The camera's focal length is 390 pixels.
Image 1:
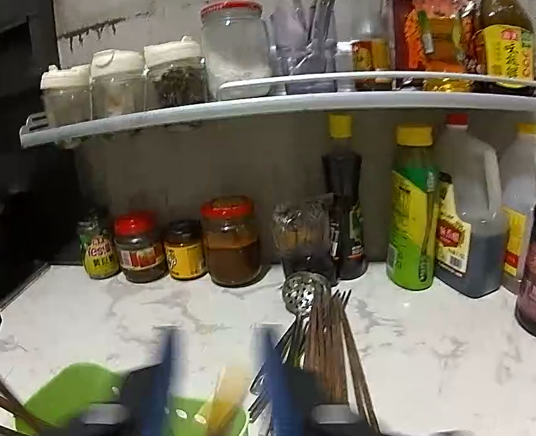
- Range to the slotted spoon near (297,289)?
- 550 millimeters
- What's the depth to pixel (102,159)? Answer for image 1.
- 653 millimeters
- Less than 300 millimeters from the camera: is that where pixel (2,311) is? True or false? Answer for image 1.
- false
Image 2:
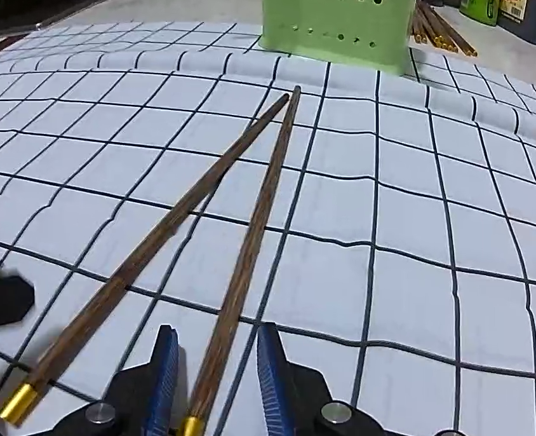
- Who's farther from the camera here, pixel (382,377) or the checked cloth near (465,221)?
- the checked cloth near (465,221)
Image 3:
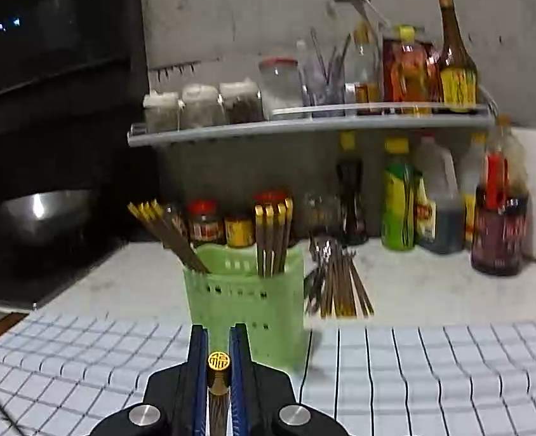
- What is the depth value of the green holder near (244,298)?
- 437 millimeters
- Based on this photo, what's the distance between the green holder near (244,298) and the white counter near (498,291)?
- 476 millimeters
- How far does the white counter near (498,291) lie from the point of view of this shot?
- 606 millimeters
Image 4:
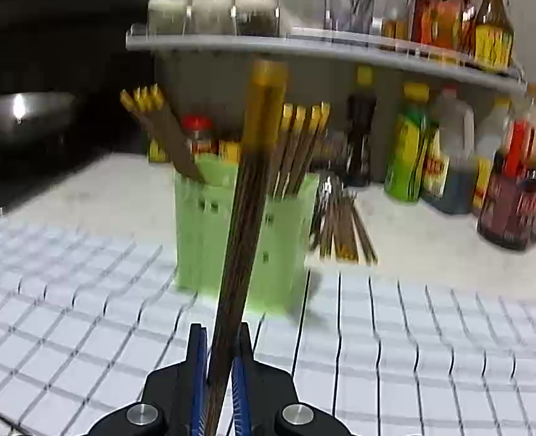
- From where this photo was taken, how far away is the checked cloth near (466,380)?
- 324 millimeters
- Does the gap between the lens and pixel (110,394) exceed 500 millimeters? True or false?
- false
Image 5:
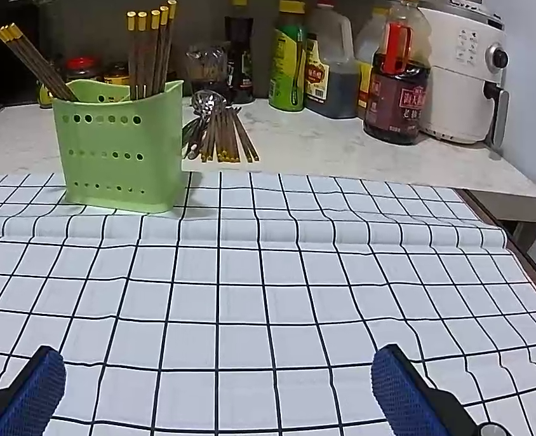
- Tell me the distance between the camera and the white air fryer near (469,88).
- 691 millimeters
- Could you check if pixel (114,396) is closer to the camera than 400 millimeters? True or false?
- true
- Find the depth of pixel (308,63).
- 783 millimeters
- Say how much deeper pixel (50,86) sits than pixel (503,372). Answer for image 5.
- 79 millimeters
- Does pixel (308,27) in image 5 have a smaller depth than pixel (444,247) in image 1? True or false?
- false
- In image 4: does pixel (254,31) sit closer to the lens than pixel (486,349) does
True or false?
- false
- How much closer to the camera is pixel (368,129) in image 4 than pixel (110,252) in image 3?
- 147 millimeters
